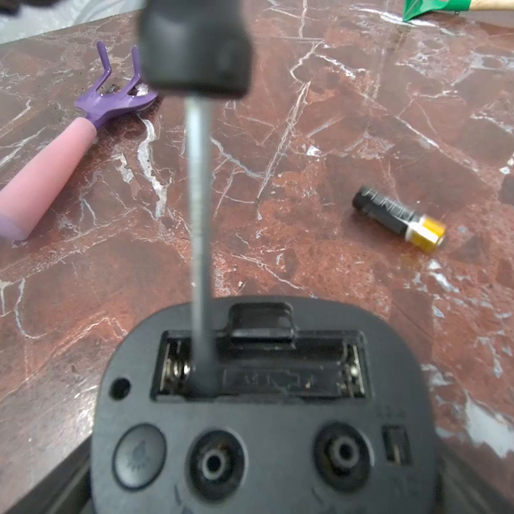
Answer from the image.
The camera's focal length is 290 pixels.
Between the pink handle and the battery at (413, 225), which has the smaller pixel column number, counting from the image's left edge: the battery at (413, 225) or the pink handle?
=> the pink handle
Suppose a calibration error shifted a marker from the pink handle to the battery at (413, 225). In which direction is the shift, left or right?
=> right
